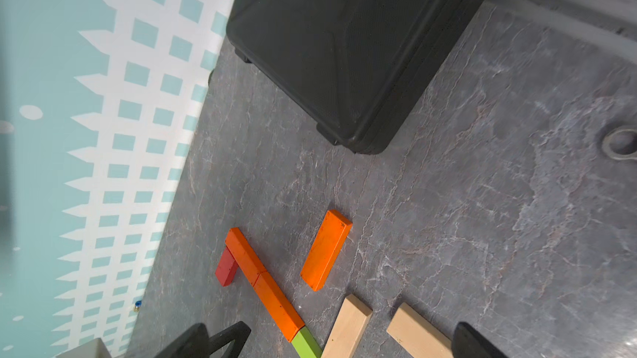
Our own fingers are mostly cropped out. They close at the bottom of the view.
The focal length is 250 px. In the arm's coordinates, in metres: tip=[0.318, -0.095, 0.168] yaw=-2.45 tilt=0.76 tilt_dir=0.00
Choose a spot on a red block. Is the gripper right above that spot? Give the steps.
Red block: at (226, 272)
Where the gripper would land: (437, 261)
Gap right in the picture ≈ -0.321 m
Gap up in the picture ≈ -0.059 m
Picture right, in the arm's axes = (cos(yaw), sin(yaw)) = (cos(-2.45), sin(-2.45)) = (-0.770, -0.638)
Picture up, in the arm's axes = (-sin(yaw), cos(yaw)) = (0.638, -0.770)
Move = gap right × picture right + gap up × picture up = -0.321 × (-0.770, -0.638) + (-0.059) × (0.638, -0.770) = (0.210, 0.250) m
New position = tip + move = (0.318, -0.095) + (0.210, 0.250) = (0.528, 0.155) m
Length of the move = √(0.210² + 0.250²) = 0.326 m
Lined up (within 0.02 m)? 0.326 ≥ 0.02, so no
